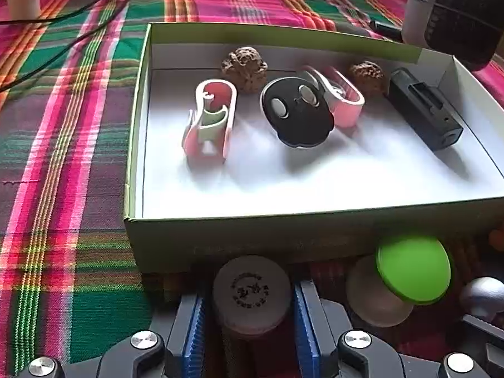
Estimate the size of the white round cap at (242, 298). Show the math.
Actual size ≈ 2.6 cm
Edges: (215, 307), (290, 283)
Size in the image = √((290 − 215)² + (307 − 283)²) = 79 px
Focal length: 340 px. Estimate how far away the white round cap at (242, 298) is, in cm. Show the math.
Depth = focal length × actual size / size in the image = 340 × 2.6 / 79 = 11.2 cm
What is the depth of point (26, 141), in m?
0.16
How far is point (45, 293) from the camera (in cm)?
11.4
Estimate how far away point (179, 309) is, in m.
0.09
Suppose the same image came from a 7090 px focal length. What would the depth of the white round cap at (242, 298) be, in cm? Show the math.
Depth = focal length × actual size / size in the image = 7090 × 2.6 / 79 = 233.3 cm
